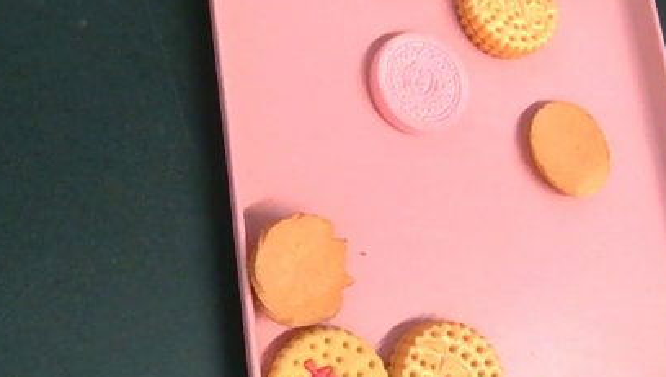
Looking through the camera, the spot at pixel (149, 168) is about 0.259 meters away.
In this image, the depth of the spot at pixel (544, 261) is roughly 0.322 meters.
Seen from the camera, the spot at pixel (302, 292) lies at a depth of 0.257 meters.
